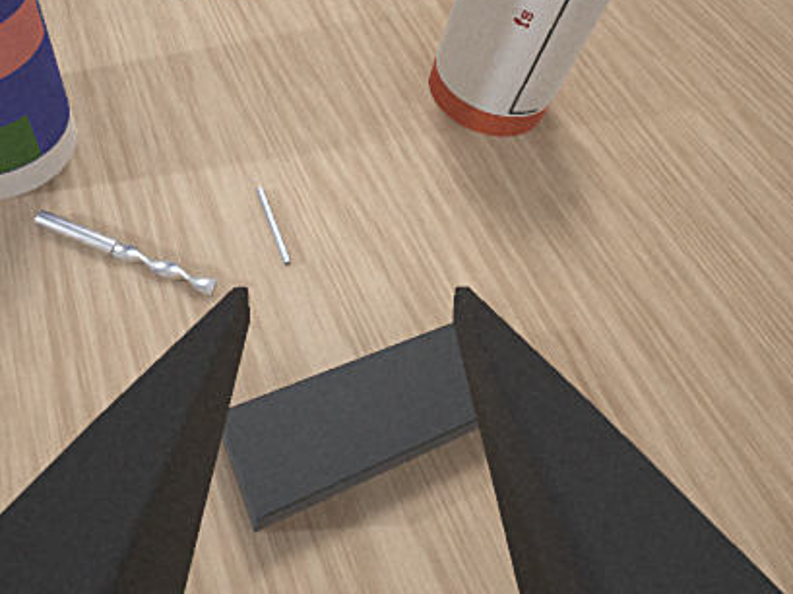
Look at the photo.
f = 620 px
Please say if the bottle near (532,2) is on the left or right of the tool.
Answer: right
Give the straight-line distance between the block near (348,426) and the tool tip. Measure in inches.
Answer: 3.9 inches
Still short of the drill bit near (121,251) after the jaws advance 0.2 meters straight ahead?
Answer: no
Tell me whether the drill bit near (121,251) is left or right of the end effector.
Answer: left
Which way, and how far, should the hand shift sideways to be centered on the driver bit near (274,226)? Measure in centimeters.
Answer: 3.4 centimeters left
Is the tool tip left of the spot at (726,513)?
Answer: yes
